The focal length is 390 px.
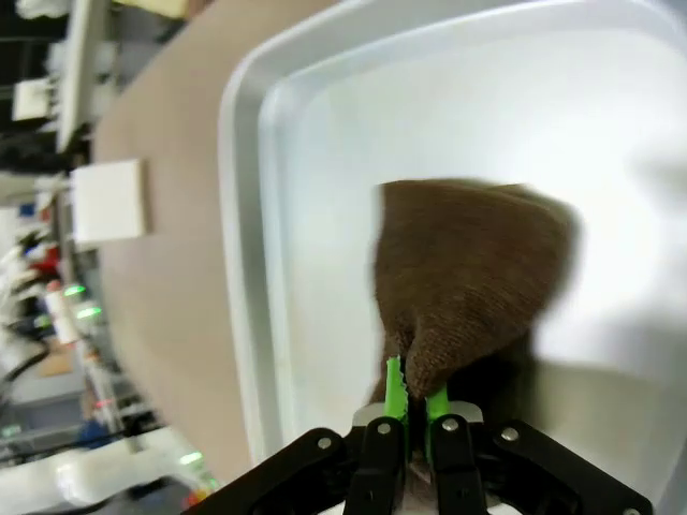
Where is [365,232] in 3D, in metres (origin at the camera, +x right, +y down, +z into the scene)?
(0.015, -0.020, 0.209)

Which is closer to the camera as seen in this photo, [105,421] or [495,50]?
[495,50]

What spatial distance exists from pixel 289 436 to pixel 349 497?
0.811ft

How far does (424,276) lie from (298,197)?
13.8 centimetres

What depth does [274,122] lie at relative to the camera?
25.3 centimetres

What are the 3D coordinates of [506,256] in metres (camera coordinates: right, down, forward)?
(0.054, -0.004, 0.118)

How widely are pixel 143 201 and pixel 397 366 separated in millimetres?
470

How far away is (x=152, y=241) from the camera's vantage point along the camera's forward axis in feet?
1.578

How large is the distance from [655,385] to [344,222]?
176 mm

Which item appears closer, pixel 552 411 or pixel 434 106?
pixel 552 411

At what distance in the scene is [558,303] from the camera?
0.139 meters

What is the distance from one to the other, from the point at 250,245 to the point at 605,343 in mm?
226

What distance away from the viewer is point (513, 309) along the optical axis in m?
0.116

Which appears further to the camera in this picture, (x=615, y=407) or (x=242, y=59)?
(x=242, y=59)

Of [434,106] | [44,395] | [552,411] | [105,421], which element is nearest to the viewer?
[552,411]

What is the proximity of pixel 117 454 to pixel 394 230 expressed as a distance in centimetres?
85.2

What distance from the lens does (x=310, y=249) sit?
0.245 meters

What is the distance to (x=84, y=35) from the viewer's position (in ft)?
4.027

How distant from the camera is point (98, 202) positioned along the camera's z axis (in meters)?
0.452

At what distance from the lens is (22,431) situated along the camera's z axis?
3686 millimetres

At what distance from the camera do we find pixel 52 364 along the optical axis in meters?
2.400

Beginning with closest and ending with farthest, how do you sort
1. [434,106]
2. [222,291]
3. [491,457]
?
[491,457]
[434,106]
[222,291]

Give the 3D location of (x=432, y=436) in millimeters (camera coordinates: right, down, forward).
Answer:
(24, 42, 91)
